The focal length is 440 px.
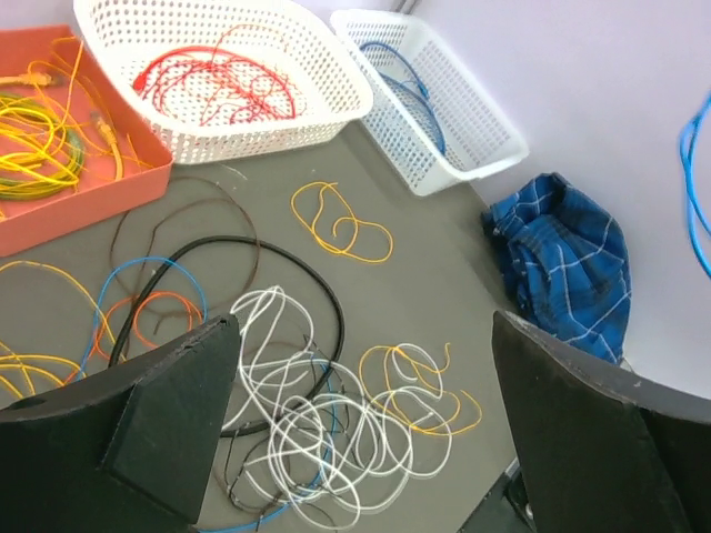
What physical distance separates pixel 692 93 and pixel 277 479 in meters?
0.72

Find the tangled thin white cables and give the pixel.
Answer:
(334,434)

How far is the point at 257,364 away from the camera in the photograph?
0.45 meters

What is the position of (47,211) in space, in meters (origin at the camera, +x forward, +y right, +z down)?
(0.374, -0.273, -0.048)

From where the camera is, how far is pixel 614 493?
0.247ft

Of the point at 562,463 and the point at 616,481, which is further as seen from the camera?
the point at 562,463

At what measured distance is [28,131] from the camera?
440mm

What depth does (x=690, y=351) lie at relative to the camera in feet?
2.30

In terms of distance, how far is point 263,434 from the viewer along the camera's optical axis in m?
0.42

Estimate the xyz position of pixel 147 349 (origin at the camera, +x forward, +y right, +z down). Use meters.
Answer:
(0.406, -0.202, 0.077)

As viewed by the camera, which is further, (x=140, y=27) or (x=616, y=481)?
(x=140, y=27)

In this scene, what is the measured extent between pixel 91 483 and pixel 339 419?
0.41 meters

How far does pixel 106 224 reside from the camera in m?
0.45

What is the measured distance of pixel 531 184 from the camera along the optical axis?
0.70 m

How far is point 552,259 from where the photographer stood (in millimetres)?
657

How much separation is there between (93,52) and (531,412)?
522mm

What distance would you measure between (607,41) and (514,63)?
0.15 m

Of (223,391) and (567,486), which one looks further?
(223,391)
